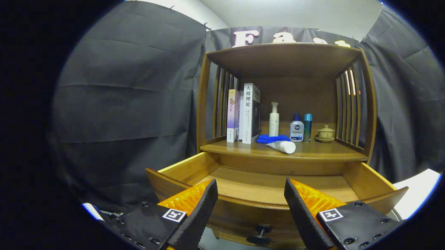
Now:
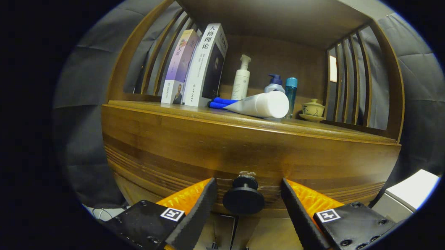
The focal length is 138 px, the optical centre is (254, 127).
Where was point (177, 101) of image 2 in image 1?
[236, 139]
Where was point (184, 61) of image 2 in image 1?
[236, 114]
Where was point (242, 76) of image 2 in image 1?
[274, 118]
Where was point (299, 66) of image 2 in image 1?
[315, 97]
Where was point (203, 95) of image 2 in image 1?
[252, 135]
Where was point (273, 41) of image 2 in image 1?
[293, 80]
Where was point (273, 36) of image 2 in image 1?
[291, 76]
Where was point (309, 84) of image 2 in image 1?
[324, 110]
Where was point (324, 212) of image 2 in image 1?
on the gripper
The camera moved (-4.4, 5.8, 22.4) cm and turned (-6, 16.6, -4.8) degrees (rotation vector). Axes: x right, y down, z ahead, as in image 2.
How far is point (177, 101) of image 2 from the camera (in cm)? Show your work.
Same point in image 1: (236, 139)
Lens distortion: too large to triangulate
Estimated depth ~ 29.0 cm
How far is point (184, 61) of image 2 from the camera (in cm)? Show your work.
Same point in image 1: (236, 114)
Lens distortion: too large to triangulate
Estimated depth ~ 26.9 cm
